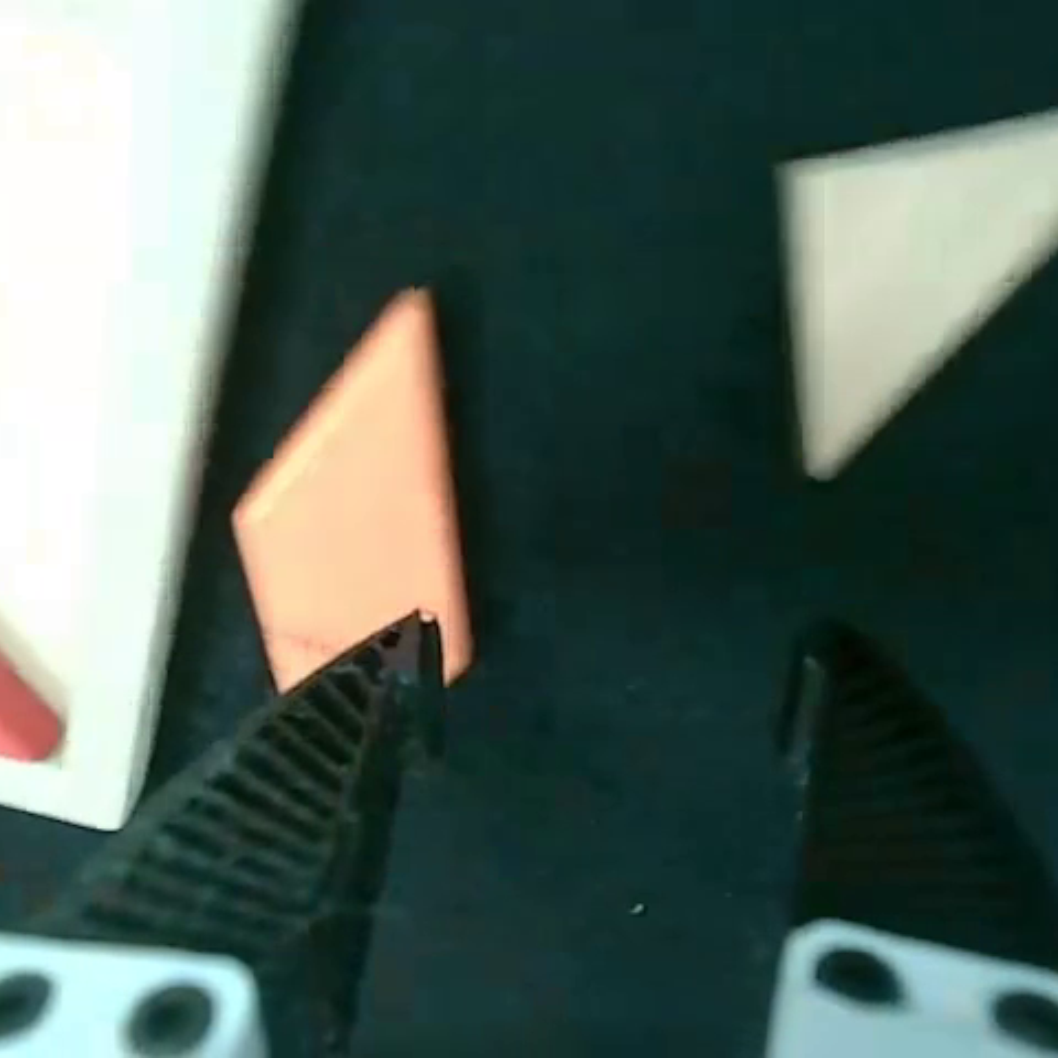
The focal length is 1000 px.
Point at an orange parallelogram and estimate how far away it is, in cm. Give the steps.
Position in the image: (355, 519)
Edge pixels: (234, 507), (453, 482)
Size in the image = √((453 − 234)² + (507 − 482)²) = 220 px
True size ≈ 2.7 cm
Depth = focal length × true size ÷ size in the image = 1000 × 2.7 ÷ 220 = 12.3 cm
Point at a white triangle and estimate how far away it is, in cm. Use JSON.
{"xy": [940, 245], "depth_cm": 10.2}
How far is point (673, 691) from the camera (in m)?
0.138
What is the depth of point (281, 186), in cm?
10.8
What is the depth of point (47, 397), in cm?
11.9
